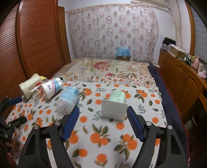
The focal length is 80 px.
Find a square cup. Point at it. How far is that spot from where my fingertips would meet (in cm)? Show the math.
Where the fingertips would meet: at (103, 108), depth ≈ 12.9 cm
Square cup: at (114, 108), depth ≈ 18.1 cm
Ahead = object depth - fingertip depth = 18.1 - 12.9 = 5.2 cm
Right of the fingertips ≈ 2.6 cm
Down from the fingertips ≈ 1.2 cm
Distance = √(ahead² + right² + down²) = √(5.2² + 2.6² + 1.2²) = 5.9 cm
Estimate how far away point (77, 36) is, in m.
1.758
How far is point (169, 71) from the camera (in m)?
1.148
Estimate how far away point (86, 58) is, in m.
1.378
